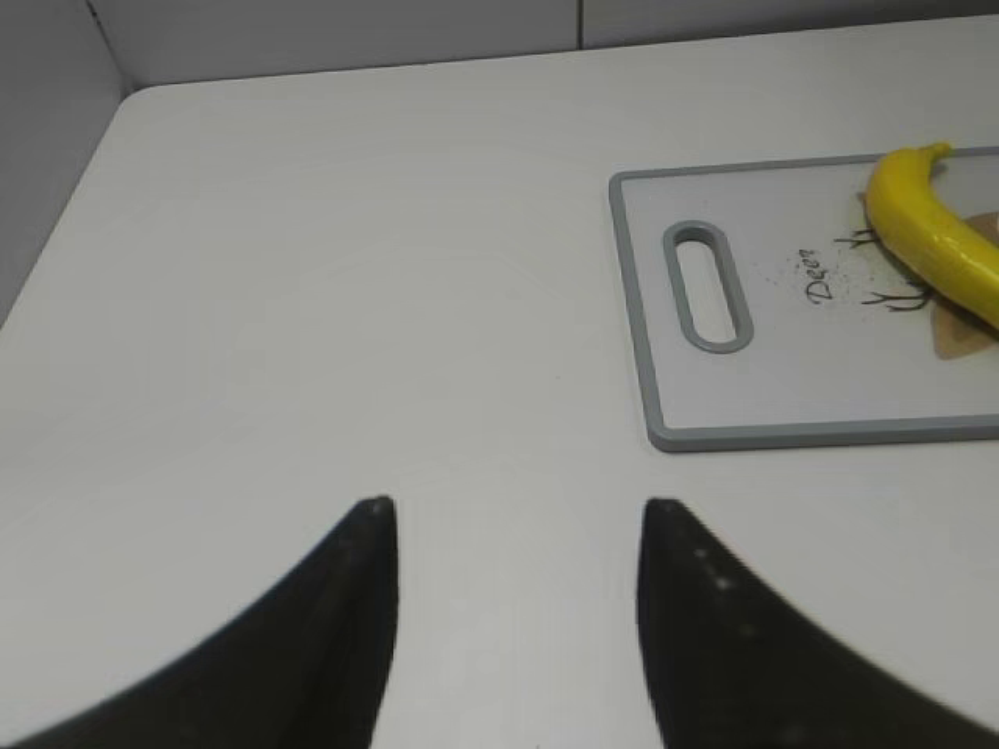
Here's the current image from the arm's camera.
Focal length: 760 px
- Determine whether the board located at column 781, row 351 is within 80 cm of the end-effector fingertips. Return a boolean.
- True
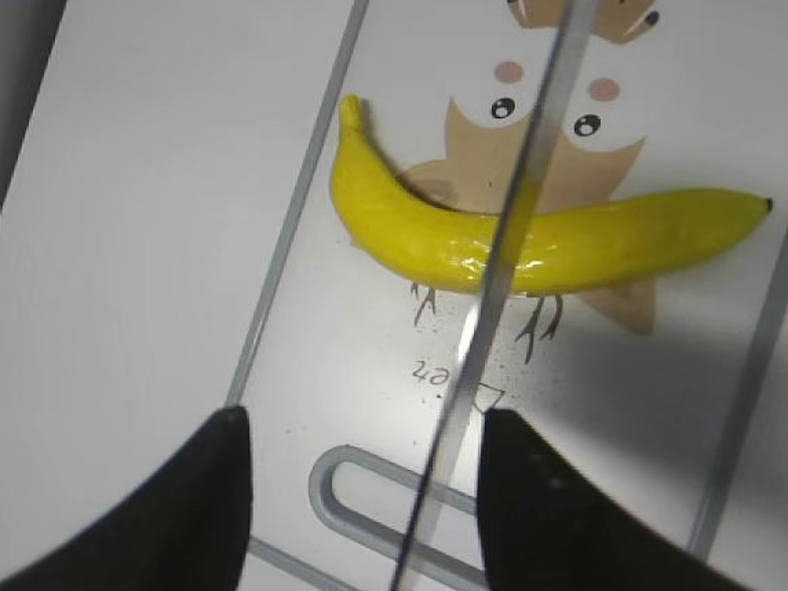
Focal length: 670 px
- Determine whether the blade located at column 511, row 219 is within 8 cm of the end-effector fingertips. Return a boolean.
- False
